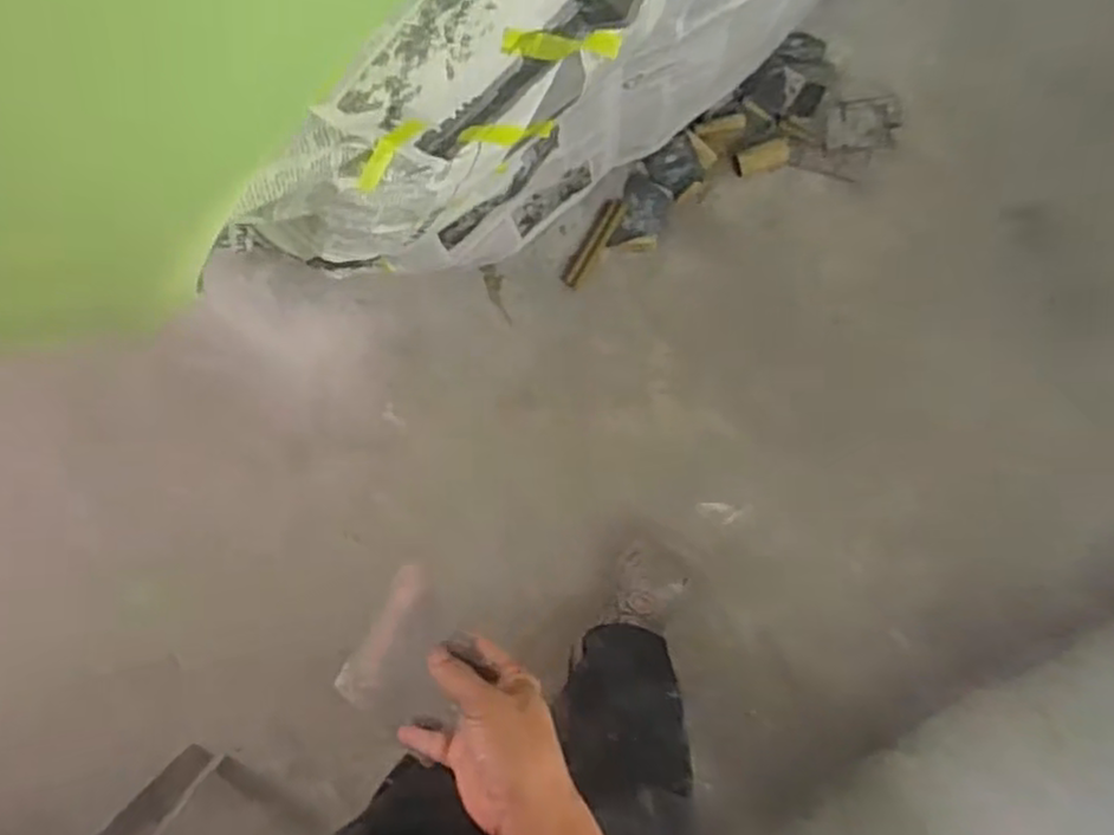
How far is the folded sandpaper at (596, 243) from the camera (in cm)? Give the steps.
Opposite edges: (622, 198), (566, 287)
True size ≈ 15.4 cm
Size in pixels = √((622 - 566)² + (287 - 198)²) = 105 px
Focal length ≈ 790 px
Distance = focal length · true size / size in pixels = 790 · 15.4 / 105 = 115.9 cm
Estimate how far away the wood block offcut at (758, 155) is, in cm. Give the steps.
Opposite edges: (734, 167), (791, 148)
True size ≈ 8.2 cm
Size in pixels = √((791 - 734)² + (167 - 148)²) = 60 px
Distance = focal length · true size / size in pixels = 790 · 8.2 / 60 = 108.0 cm
